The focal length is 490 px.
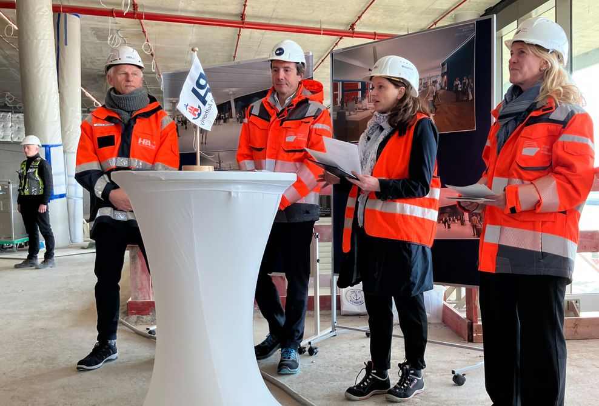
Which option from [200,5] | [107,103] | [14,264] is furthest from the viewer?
[200,5]

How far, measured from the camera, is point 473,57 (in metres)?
2.71

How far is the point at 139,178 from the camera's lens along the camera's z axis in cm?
147

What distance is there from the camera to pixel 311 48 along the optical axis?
11.4m

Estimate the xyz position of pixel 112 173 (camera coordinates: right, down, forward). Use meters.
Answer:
(-0.63, -0.10, 1.65)

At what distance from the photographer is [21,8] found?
7621mm

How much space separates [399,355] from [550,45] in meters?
2.01

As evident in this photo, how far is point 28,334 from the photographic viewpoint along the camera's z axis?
11.6ft

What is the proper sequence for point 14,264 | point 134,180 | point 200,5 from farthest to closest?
1. point 200,5
2. point 14,264
3. point 134,180

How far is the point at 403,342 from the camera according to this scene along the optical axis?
3.26 meters

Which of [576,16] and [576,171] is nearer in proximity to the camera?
[576,171]

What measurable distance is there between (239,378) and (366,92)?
81.1 inches

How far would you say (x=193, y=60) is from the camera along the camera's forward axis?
5.92ft

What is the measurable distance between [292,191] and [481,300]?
105 centimetres

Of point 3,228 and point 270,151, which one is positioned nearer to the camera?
point 270,151

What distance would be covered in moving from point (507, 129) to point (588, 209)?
739 cm

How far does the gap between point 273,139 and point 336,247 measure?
1.02m

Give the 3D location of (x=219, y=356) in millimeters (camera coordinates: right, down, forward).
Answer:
(-259, 499, 1598)

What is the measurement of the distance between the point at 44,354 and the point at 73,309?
1.25 m

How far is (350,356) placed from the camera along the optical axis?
2.99m

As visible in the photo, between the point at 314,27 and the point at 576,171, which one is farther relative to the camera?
the point at 314,27

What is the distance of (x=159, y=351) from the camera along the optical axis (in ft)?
5.46

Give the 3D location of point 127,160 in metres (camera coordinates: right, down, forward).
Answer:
(-0.87, -0.21, 2.49)
